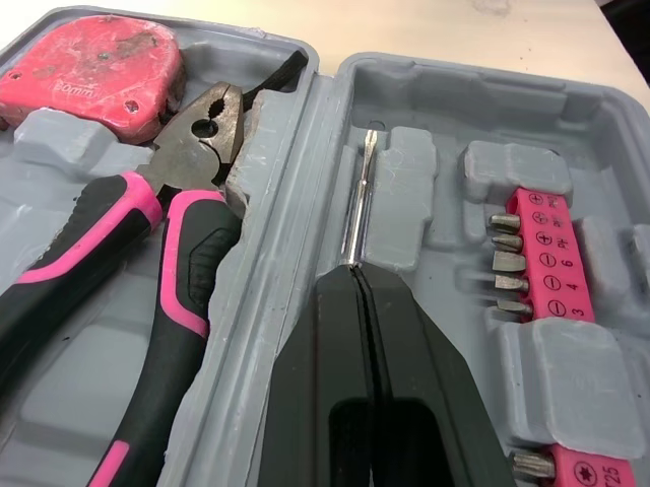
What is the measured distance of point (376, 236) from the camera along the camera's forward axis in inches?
4.44

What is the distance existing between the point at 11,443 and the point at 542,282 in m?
0.14

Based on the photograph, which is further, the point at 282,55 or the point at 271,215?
the point at 282,55

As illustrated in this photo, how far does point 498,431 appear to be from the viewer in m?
0.09

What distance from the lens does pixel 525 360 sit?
0.10 metres

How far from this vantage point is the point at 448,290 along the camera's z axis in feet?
0.39

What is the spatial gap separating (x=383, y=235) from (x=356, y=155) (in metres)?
0.04

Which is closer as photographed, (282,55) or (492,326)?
(492,326)

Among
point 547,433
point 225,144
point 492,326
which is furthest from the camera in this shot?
point 225,144

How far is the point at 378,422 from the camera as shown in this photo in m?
0.06

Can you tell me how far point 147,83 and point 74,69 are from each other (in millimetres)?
31

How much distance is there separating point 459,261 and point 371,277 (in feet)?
0.15

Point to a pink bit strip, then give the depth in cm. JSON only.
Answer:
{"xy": [543, 254], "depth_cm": 11.4}

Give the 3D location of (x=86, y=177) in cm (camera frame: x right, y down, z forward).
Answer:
(-8.0, -2.2, 13.2)

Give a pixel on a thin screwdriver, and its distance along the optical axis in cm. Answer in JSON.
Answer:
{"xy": [359, 213], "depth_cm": 12.1}

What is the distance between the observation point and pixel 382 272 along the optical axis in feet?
0.30

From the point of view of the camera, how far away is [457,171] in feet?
0.47

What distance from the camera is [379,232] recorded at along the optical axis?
0.11 m

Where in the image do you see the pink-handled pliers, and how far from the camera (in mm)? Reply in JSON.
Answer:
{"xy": [174, 232], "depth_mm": 110}

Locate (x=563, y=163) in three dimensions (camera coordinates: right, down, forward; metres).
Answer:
(0.081, -0.027, 0.132)
